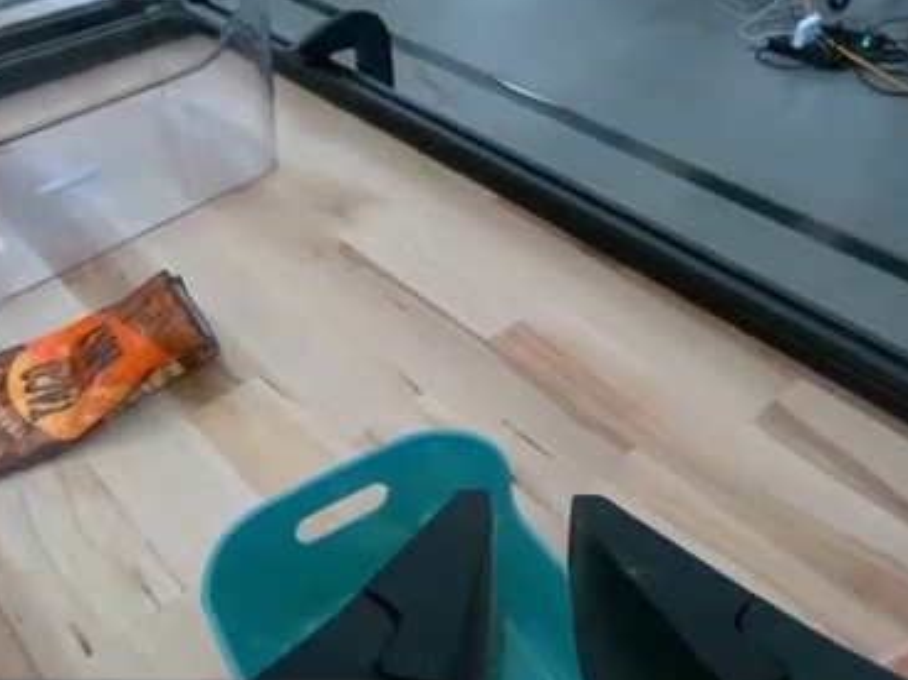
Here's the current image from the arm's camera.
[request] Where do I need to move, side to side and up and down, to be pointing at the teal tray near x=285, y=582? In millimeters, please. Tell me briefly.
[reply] Approximately 68 millimeters left and 97 millimeters down.
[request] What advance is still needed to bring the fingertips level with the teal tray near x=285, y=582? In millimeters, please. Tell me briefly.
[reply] Approximately 130 millimeters.
